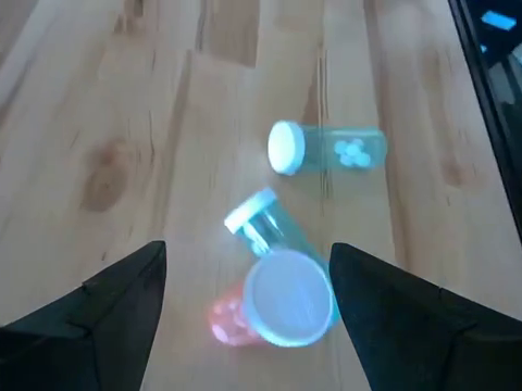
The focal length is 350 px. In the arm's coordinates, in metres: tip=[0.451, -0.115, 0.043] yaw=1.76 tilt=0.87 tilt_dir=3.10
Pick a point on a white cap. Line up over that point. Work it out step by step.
White cap: at (289, 303)
Where the gripper would land: (255, 259)
Offset right in the picture ≈ 0.008 m
Offset up in the picture ≈ -0.014 m
Picture right, in the arm's axes = (cos(yaw), sin(yaw)) = (cos(1.76), sin(1.76)) = (-0.188, 0.982)
Picture up, in the arm's axes = (-sin(yaw), cos(yaw)) = (-0.982, -0.188)
Move = offset right * picture right + offset up * picture up = 0.008 * (-0.188, 0.982) + (-0.014) * (-0.982, -0.188) = (0.012, 0.010) m
New position = tip + move = (0.451, -0.115) + (0.012, 0.010) = (0.463, -0.105) m
Distance to move = sqrt(0.012^2 + 0.010^2) = 0.016 m
Lined up to begin with (within 0.02 m)? 0.016 < 0.02, so yes
